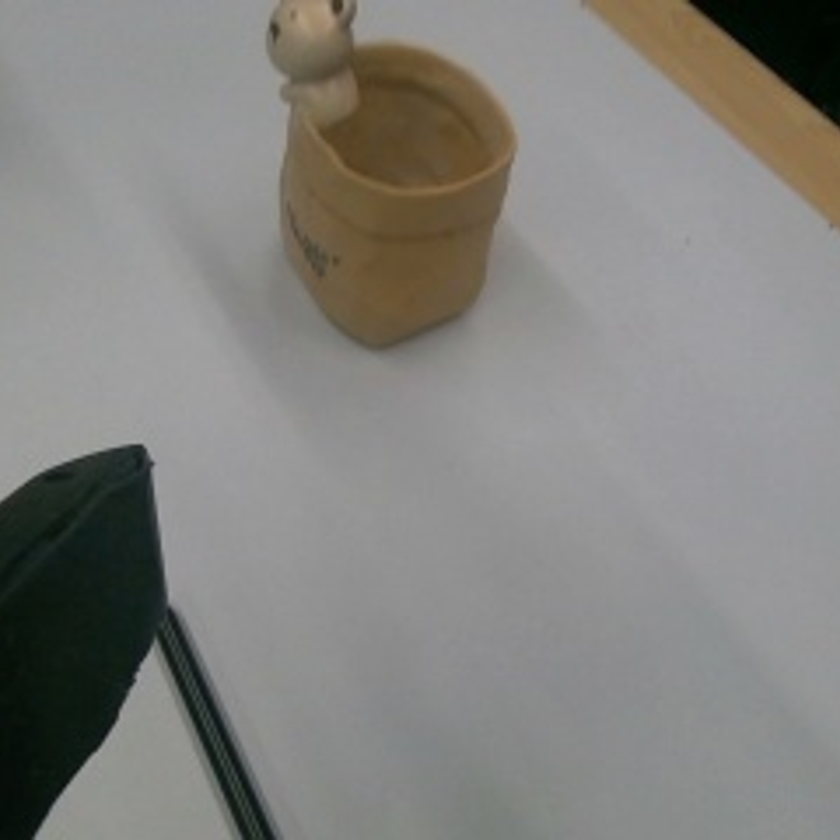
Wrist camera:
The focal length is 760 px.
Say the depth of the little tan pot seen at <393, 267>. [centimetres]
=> 25 centimetres.
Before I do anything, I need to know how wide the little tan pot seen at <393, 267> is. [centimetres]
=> 7 centimetres.
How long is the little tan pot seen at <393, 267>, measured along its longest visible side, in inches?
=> 4 inches.
